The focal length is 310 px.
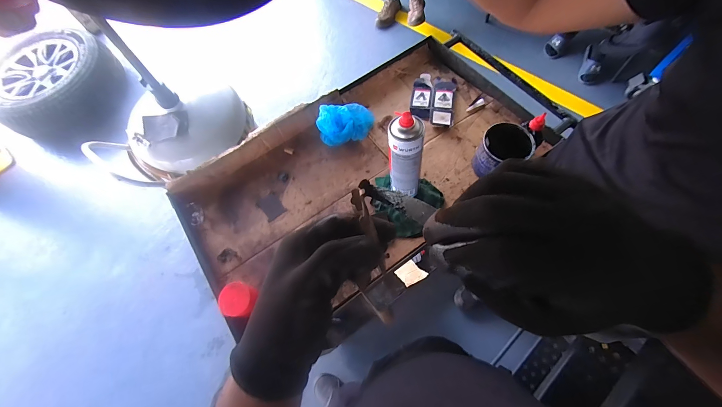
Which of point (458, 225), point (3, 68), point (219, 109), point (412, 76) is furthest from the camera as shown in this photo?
point (3, 68)

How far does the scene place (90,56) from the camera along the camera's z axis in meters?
1.87

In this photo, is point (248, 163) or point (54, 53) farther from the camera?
point (54, 53)

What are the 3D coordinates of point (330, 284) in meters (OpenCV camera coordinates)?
(-0.019, 0.052, 0.195)

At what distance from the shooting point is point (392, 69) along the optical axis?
33.72 inches

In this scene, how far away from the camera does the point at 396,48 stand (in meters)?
2.07

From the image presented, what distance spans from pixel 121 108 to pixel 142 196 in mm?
757

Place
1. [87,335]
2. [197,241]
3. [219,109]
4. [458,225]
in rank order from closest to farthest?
[458,225] < [197,241] < [219,109] < [87,335]

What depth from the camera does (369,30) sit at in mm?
2155

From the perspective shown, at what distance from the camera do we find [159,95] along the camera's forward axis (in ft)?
3.07

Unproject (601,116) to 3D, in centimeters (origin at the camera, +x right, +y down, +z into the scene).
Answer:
(39.3, -14.1, 50.0)

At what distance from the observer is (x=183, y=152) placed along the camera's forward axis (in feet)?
3.25

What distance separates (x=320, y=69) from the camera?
6.928 ft

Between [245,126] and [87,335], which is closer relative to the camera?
[245,126]

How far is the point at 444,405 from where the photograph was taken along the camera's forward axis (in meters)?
0.31

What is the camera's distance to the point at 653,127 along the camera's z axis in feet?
1.19

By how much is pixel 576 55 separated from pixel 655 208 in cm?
200.7

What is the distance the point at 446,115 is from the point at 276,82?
5.170 feet

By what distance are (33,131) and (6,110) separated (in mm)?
152

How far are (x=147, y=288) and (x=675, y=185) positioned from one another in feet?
6.40

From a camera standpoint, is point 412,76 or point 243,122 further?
point 243,122

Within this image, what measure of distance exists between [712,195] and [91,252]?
2296 millimetres

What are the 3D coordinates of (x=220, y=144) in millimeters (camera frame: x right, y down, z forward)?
(-472, -197, 1029)
